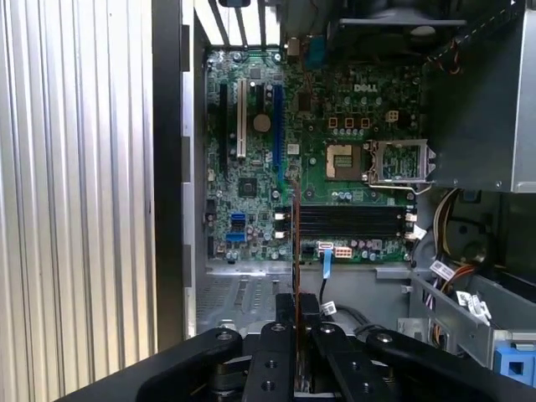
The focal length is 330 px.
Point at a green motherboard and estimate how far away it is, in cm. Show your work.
Pixel: (289, 127)
Endpoints: (311, 259), (314, 69)
Size in pixels = √((314 − 311)² + (259 − 69)²) = 190 px
Physical size ≈ 21.9 cm
Depth = focal length × physical size ÷ size in pixels = 330 × 21.9 ÷ 190 = 38.0 cm
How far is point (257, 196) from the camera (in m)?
0.39
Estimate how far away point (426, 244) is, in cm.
40.0
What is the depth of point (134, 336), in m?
0.42
